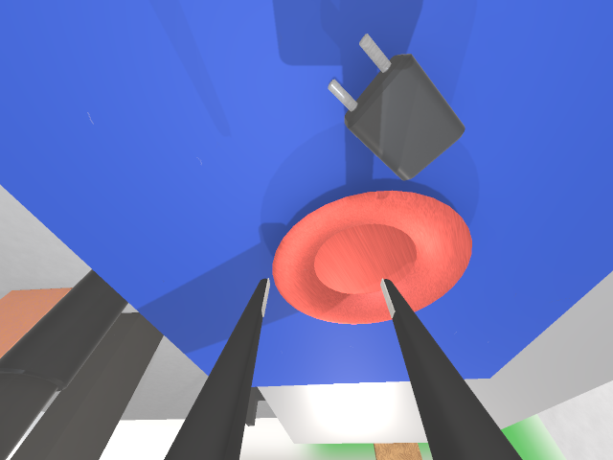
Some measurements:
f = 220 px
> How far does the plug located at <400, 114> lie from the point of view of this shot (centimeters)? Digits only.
9.4
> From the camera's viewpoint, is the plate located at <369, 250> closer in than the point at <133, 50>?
No
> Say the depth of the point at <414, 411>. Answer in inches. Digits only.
18.8
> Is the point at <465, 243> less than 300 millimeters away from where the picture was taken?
Yes
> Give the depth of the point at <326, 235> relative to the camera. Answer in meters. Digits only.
0.153
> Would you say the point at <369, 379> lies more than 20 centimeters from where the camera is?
Yes
